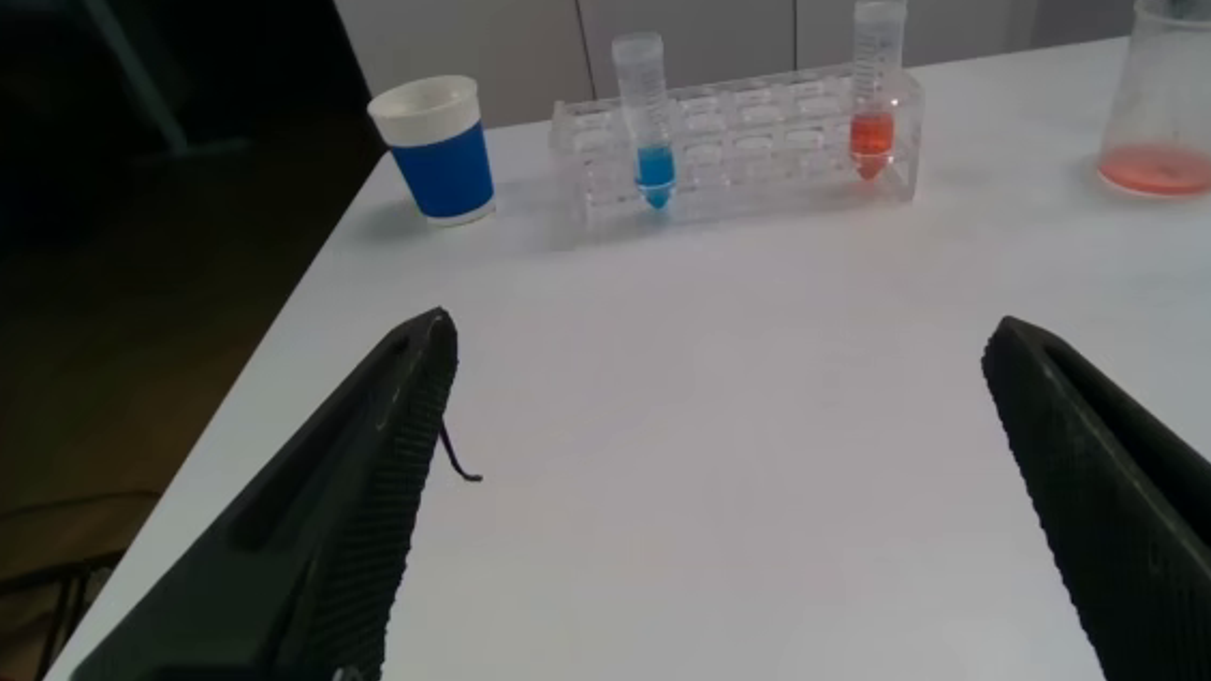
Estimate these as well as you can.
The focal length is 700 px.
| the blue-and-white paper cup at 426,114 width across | 6.4 centimetres. |
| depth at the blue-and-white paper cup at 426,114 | 46.7 centimetres. |
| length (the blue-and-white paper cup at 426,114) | 10.8 centimetres. |
